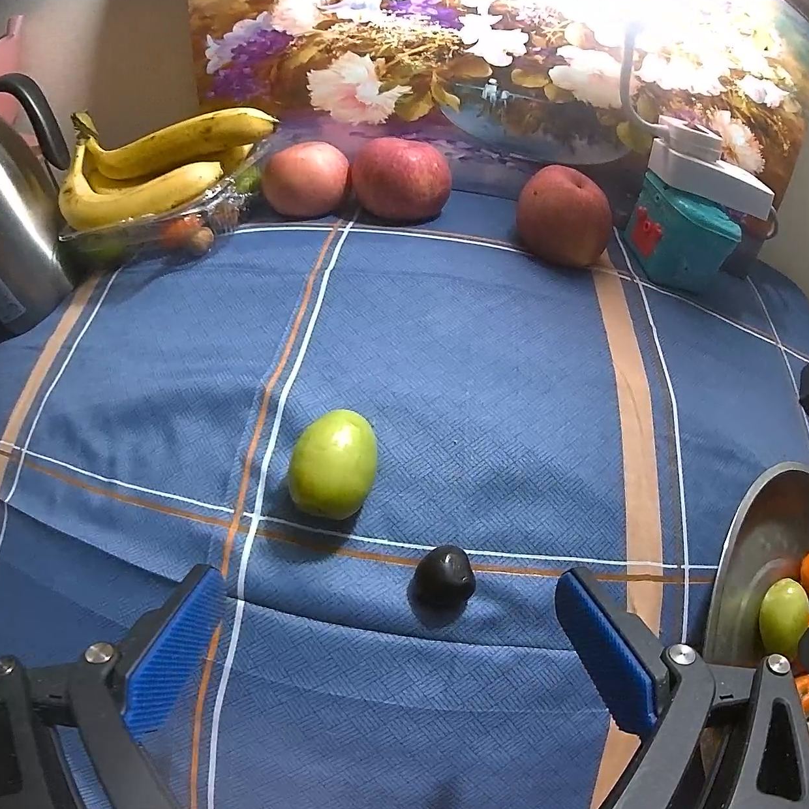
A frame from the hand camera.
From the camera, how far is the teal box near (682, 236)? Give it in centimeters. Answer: I'd say 22 centimeters.
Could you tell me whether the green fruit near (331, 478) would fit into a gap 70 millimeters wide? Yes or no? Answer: Yes
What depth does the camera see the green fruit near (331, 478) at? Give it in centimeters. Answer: Depth: 16 centimeters.
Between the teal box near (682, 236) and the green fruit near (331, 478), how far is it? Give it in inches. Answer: Best guess: 12 inches.
